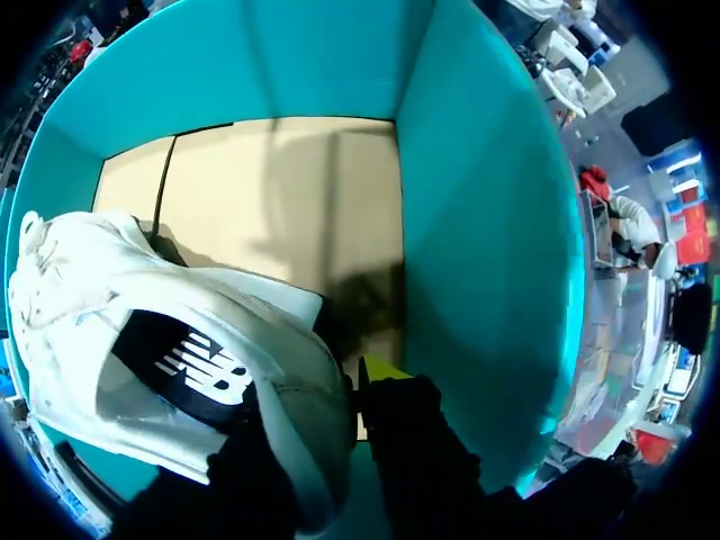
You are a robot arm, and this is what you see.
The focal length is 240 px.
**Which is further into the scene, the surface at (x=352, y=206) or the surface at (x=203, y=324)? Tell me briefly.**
The surface at (x=352, y=206), by depth.

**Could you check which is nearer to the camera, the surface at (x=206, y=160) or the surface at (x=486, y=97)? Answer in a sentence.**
The nearer one is the surface at (x=486, y=97).

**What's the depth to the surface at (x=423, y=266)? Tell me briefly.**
Somewhere near 0.135 meters.

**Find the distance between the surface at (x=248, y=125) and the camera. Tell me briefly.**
Looks like 0.169 meters.

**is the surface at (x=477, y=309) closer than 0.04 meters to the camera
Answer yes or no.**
no

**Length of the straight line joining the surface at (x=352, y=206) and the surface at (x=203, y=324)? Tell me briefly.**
0.130 meters or so.

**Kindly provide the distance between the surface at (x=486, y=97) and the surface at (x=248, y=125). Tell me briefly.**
Close to 0.191 meters.

